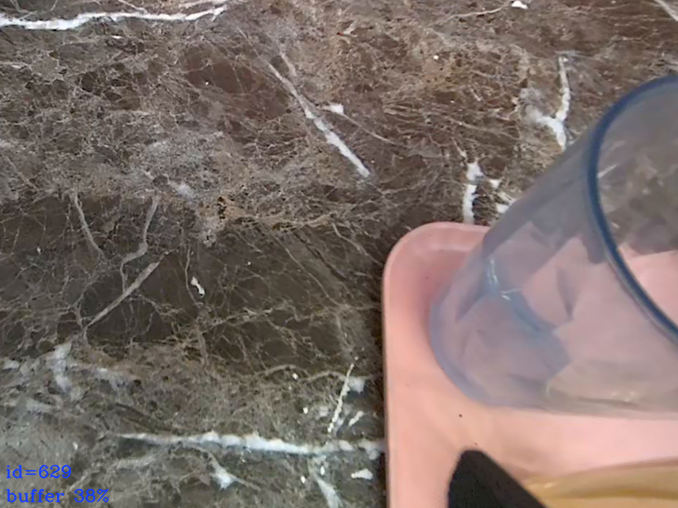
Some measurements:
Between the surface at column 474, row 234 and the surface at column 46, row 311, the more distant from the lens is the surface at column 474, row 234.
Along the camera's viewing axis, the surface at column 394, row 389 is 0.276 m out.
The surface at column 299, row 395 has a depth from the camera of 0.268 m.
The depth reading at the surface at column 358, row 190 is 0.308 m.
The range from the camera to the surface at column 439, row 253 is 0.302 m.
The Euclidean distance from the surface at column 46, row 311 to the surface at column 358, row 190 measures 0.172 m.
